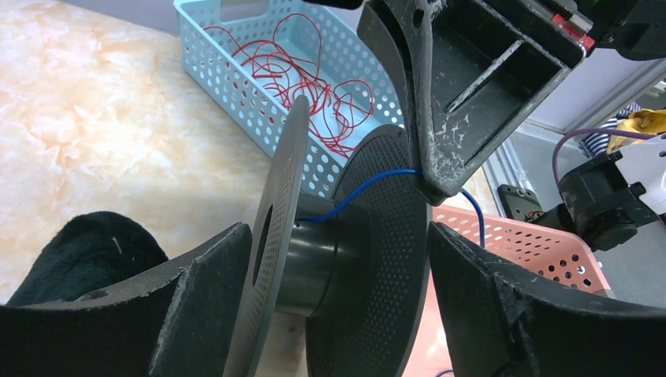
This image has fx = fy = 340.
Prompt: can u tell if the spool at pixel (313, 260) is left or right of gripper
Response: Left.

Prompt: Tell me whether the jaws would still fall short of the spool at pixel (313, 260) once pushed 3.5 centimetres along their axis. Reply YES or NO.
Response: NO.

